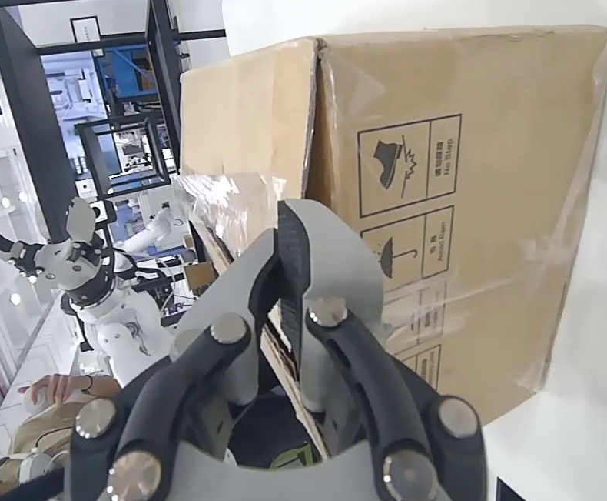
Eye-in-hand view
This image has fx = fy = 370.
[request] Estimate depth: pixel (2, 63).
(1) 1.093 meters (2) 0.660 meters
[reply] (2)
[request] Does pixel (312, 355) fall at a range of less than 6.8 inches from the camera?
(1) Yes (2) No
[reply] (1)
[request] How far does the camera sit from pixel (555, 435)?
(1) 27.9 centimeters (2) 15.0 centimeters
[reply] (1)
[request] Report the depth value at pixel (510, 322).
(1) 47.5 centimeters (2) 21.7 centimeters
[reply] (2)
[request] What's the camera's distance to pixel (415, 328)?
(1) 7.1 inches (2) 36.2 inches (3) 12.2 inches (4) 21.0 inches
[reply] (1)
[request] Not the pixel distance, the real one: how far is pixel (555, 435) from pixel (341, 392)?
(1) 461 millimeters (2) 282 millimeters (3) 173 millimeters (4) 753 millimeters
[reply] (2)
